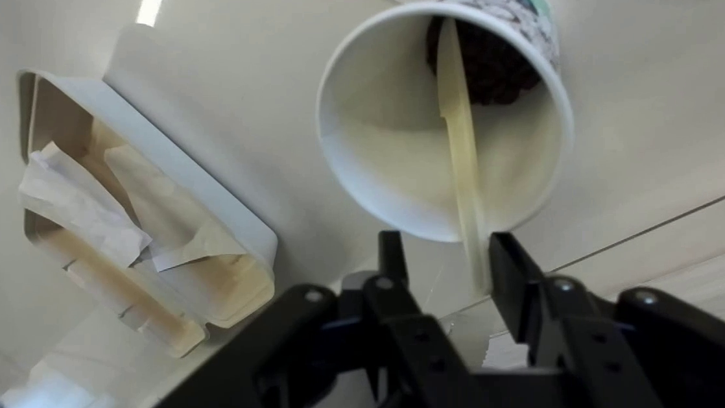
camera-to-pixel 25,292 minus camera-to-pixel 134,135?
Options: 5.1 inches | 15.0 inches | 8.8 inches
15.0 inches
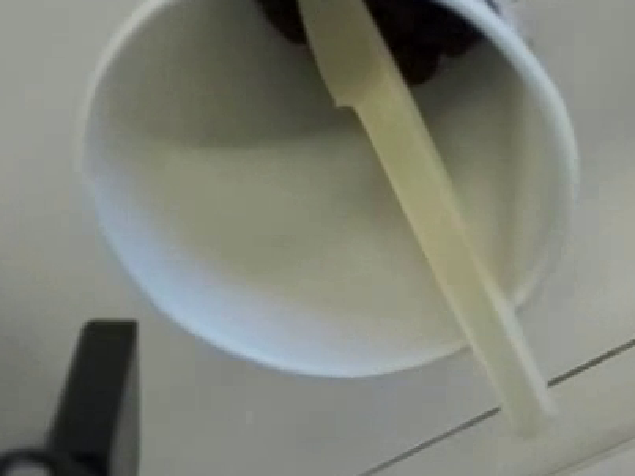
camera-to-pixel 397,386 minus camera-to-pixel 169,297?
Options: 48.2 inches | 12.2 inches | 6.2 inches | 24.3 inches
6.2 inches
